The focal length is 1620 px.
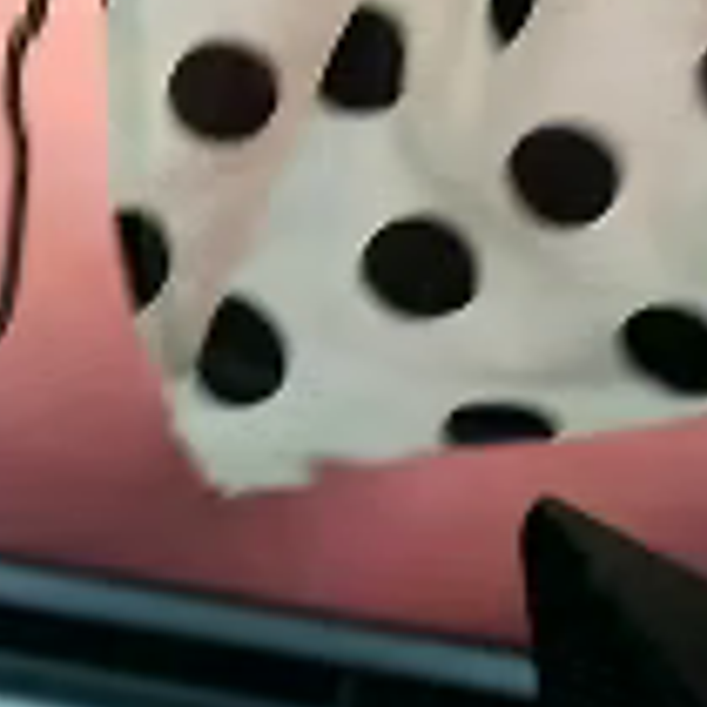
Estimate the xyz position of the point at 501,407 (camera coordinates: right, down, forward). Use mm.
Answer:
(38, 14, 427)

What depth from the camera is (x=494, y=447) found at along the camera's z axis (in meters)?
0.434

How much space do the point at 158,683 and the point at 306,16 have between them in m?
0.192

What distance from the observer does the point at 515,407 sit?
42.7 cm

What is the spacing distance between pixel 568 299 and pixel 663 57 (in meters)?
0.064

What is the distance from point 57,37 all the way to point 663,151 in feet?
0.509

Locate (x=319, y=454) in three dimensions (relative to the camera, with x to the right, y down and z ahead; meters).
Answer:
(-0.009, 0.027, 0.433)

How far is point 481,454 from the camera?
1.425 feet

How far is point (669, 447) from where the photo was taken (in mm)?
432

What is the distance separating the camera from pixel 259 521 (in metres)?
0.445

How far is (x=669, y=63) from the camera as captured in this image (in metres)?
0.399

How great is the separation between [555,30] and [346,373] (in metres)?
0.101

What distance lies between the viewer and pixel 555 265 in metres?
0.413

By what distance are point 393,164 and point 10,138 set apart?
0.102m

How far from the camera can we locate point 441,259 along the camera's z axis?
41.3cm

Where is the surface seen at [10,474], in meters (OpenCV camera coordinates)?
(-0.096, 0.034, 0.447)

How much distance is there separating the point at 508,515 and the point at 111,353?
0.374 ft

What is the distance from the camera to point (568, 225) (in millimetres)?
411
